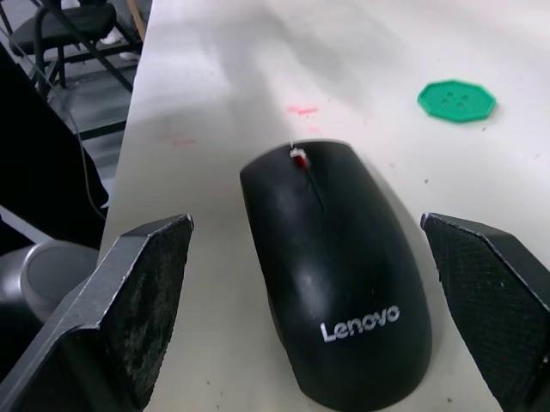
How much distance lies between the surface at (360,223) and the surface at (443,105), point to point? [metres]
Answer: Roughly 0.142 metres in a straight line.
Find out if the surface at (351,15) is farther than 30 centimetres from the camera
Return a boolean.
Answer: true
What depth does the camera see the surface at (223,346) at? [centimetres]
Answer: The depth is 13.4 centimetres.
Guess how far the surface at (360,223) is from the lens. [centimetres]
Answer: 13.6 centimetres.
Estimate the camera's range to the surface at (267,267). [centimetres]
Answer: The depth is 13.9 centimetres.
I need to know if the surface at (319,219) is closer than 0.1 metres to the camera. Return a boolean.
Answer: false
